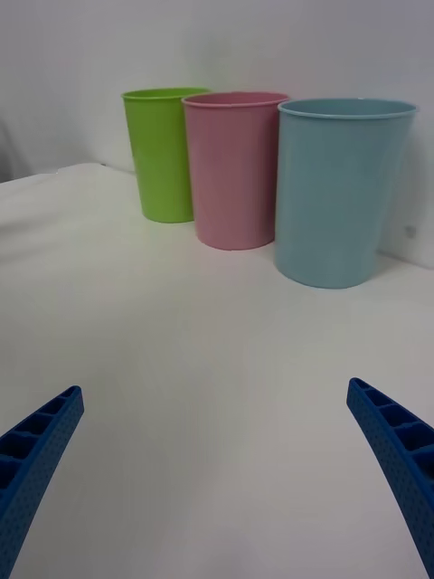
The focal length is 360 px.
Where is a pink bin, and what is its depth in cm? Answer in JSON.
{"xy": [233, 173], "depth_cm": 52.2}
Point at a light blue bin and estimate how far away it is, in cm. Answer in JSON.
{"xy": [338, 198], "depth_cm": 42.2}
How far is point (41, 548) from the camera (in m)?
0.244
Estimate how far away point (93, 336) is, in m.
0.427
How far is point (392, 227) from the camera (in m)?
0.549
